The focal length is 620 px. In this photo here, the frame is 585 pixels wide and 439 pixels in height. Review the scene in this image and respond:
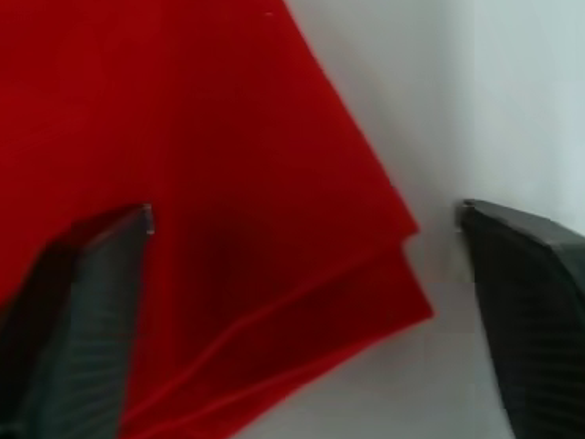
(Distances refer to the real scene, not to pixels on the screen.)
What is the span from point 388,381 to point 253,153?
40mm

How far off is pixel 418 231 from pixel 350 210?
0.038 feet

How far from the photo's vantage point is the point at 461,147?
9.7cm

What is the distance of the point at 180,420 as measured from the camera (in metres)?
0.097

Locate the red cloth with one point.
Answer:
(52, 95)

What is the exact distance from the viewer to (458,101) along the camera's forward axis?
0.097 m

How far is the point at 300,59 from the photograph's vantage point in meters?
0.099

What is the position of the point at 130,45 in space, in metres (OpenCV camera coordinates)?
(-0.027, -0.029, 0.100)

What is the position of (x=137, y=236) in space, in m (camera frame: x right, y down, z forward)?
(-0.022, 0.002, 0.089)

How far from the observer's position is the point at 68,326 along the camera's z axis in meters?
0.067

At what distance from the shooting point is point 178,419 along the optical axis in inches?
3.82

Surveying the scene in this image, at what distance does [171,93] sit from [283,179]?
0.023 m

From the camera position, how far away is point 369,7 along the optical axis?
9.9 cm

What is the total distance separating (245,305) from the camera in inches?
3.77

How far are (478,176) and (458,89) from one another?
14 mm
